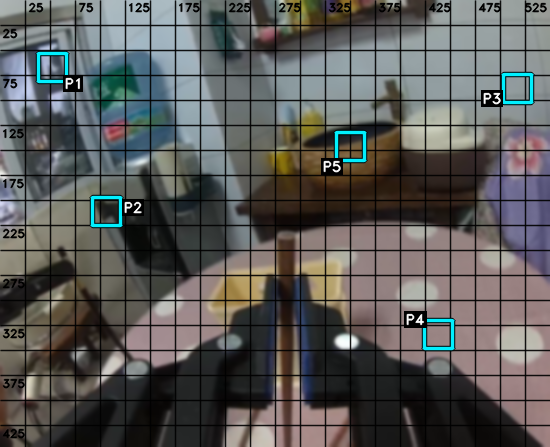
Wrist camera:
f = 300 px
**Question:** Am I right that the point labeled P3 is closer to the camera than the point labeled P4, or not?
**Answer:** no

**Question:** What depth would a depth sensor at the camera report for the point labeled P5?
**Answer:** about 81.3 cm

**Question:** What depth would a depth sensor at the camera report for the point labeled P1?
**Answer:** about 90.6 cm

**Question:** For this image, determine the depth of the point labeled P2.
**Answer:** about 111.3 cm

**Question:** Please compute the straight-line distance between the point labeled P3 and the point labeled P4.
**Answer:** about 103.4 cm

